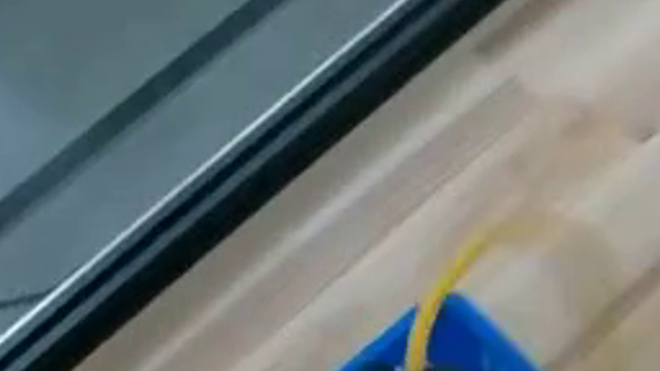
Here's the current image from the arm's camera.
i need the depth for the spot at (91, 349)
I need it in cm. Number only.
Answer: 34.4
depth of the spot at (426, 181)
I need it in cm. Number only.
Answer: 33.6
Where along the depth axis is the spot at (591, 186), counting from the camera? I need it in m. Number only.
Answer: 0.309
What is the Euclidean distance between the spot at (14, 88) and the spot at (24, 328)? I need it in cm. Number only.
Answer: 163.8
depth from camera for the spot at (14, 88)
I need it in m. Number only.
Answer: 1.854
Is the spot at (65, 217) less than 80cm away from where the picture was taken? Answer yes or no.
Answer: No.
